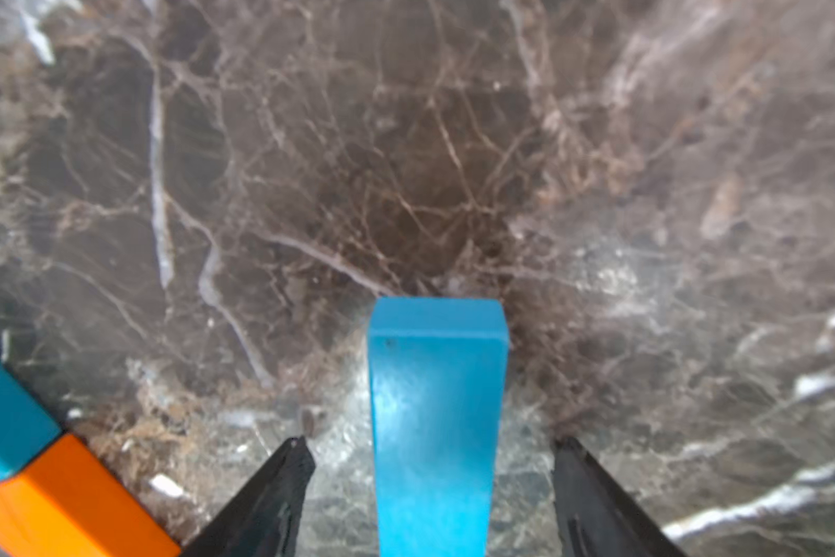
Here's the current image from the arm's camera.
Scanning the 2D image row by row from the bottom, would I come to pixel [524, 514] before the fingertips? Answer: yes
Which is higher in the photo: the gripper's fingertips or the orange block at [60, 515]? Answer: the gripper's fingertips
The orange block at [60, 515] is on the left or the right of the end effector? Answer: left
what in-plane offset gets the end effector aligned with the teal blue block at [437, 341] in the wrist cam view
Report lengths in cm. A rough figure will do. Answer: right: 0 centimetres / up: 4 centimetres
